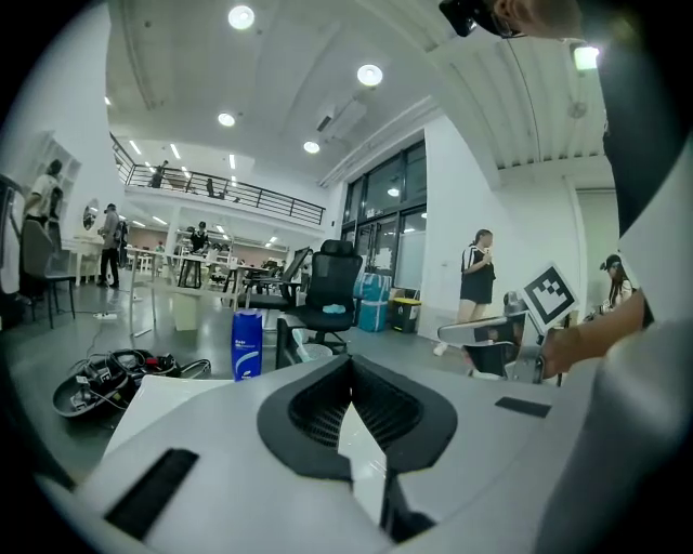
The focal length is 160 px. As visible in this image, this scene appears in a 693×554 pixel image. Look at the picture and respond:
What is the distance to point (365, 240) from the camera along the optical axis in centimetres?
449.7

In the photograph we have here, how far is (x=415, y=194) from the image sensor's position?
10.913ft

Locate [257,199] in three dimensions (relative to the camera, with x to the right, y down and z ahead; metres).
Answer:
(-2.961, -2.528, 4.679)

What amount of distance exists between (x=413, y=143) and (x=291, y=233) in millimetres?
4628

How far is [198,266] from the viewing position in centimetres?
296.4

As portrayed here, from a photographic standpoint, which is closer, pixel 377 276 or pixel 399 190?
pixel 377 276

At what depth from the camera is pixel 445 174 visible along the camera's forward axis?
7.822 ft

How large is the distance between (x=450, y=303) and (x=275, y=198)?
225.08 inches

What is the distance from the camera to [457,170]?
220.1 centimetres

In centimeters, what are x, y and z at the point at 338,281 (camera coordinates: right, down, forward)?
(-8.4, 5.1, 151.7)

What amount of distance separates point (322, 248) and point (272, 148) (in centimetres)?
527.4

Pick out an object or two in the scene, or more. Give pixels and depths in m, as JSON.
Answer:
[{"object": "blue bottle", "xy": [248, 344], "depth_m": 0.243}]

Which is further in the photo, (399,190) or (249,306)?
(399,190)

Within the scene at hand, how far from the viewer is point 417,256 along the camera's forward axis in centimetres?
314.8

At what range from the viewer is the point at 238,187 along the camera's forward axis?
4294 mm

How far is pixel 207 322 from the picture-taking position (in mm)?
1518

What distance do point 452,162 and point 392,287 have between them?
2.73m
